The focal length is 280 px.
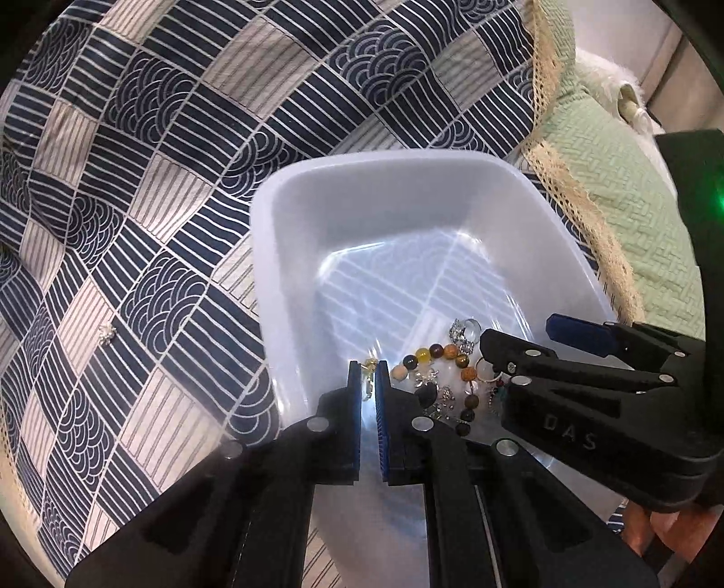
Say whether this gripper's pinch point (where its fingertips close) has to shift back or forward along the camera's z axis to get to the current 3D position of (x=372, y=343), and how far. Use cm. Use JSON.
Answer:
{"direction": "forward", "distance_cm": 5.9}

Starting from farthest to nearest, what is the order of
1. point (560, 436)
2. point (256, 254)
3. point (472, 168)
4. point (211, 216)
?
point (211, 216) → point (472, 168) → point (256, 254) → point (560, 436)

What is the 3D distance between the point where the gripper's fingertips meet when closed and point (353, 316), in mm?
70

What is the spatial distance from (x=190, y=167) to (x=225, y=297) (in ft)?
0.450

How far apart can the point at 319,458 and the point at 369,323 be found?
0.132 meters

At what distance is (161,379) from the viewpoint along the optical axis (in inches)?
6.27

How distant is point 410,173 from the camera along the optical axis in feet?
0.615

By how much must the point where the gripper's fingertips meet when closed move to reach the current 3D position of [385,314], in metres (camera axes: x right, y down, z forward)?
(0.018, -0.025, 0.069)

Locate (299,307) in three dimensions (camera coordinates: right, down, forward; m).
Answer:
(-0.031, 0.004, 0.138)

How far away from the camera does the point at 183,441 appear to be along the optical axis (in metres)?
0.144

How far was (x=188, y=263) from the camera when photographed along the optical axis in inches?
7.82

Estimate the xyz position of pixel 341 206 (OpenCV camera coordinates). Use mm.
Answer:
(-14, -66, 188)

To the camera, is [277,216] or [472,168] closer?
[277,216]

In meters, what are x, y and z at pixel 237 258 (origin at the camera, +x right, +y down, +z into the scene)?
(-0.097, -0.033, 0.202)

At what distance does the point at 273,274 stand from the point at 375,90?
7.73 inches

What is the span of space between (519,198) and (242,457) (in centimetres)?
24.1

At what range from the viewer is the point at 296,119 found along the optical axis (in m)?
0.203

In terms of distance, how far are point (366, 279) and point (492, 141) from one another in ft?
0.747

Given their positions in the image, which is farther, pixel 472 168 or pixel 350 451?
pixel 472 168

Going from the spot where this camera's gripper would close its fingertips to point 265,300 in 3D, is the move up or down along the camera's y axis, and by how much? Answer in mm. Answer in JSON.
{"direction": "up", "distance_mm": 35}

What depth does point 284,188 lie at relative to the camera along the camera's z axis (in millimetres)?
156

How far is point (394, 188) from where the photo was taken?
0.194 m

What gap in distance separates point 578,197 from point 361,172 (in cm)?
22.7

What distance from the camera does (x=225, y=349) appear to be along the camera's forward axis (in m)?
0.174

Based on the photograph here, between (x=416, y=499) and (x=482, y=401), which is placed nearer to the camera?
(x=416, y=499)

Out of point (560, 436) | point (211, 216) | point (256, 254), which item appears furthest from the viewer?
point (211, 216)

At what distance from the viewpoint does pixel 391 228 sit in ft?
0.726
